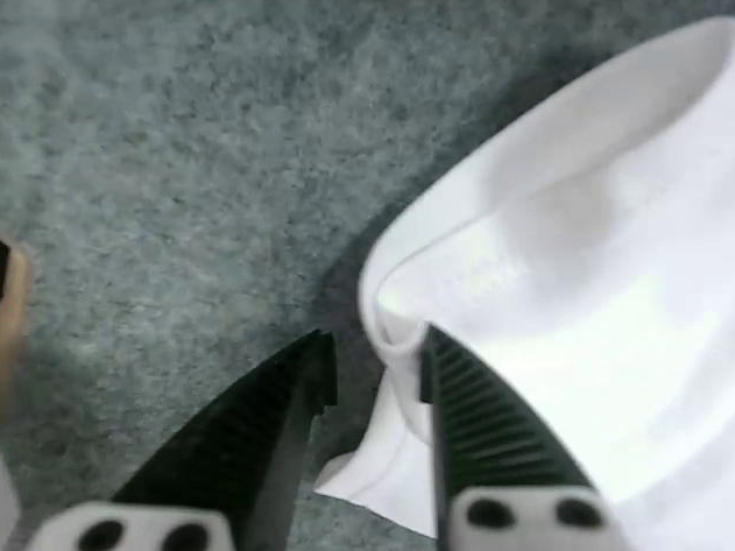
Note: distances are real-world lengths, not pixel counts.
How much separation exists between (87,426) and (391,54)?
10.7cm

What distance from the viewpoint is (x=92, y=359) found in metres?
0.116

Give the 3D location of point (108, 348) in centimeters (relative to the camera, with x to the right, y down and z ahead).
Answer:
(-5.7, 1.6, 11.6)

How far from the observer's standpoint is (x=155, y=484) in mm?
84

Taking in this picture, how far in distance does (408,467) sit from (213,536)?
81 millimetres

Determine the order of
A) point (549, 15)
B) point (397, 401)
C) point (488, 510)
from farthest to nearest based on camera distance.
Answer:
point (397, 401), point (549, 15), point (488, 510)

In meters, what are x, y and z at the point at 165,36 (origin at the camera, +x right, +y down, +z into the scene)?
(-0.034, -0.041, 0.090)

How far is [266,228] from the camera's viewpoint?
11.0 cm

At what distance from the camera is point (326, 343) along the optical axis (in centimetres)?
12.3

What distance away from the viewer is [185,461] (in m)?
0.089

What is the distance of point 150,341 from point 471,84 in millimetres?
87

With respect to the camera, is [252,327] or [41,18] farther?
[252,327]

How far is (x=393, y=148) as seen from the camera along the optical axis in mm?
107

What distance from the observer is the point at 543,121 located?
0.108 m

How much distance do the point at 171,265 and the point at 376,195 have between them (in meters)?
0.045

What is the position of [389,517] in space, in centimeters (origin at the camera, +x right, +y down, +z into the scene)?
(0.6, 6.9, 15.2)

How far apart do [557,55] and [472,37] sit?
0.018 m

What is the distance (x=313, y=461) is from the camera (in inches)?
5.66

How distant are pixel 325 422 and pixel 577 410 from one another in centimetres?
6.7

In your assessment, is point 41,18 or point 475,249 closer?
point 41,18

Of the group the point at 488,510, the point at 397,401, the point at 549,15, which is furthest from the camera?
the point at 397,401

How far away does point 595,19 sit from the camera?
0.336ft

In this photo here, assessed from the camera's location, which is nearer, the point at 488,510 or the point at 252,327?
the point at 488,510
